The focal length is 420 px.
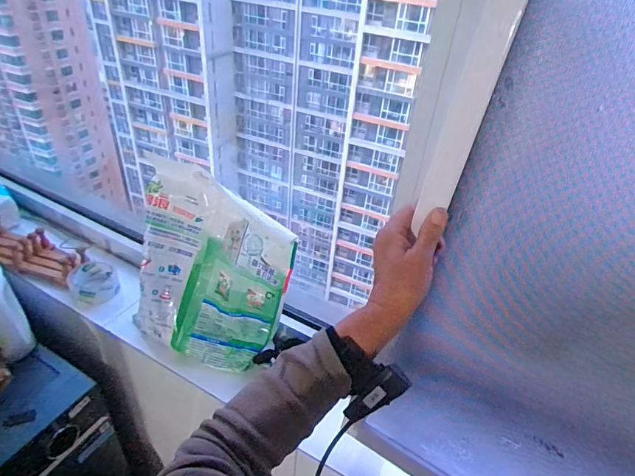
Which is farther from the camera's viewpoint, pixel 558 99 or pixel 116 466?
pixel 116 466

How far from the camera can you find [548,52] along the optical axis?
52.2cm

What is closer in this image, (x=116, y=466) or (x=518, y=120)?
(x=518, y=120)

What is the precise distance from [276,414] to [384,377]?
0.365 ft

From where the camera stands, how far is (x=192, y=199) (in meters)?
0.706

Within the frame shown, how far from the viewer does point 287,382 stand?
0.405 meters

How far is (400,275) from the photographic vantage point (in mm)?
416

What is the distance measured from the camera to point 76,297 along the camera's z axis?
83.6 centimetres

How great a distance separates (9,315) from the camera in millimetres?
818

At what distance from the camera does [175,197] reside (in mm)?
708

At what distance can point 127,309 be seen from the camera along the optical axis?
2.780ft

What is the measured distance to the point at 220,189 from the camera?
690 millimetres

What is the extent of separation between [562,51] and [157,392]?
988 millimetres

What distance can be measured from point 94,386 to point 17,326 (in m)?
0.193

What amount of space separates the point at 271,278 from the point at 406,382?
12.91 inches

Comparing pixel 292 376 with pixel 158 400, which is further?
pixel 158 400

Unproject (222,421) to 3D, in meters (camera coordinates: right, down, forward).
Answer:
(-0.090, 0.173, 0.396)

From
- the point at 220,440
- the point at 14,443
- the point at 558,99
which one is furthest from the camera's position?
the point at 14,443

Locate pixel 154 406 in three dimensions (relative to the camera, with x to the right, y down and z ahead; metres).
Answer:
(-0.373, 0.386, 0.961)

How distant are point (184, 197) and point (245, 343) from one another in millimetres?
281

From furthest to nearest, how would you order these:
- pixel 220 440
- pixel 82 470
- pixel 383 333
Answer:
pixel 82 470, pixel 383 333, pixel 220 440

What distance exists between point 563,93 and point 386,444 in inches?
21.26

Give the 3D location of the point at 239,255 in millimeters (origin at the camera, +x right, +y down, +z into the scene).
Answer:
(-132, 29, 707)
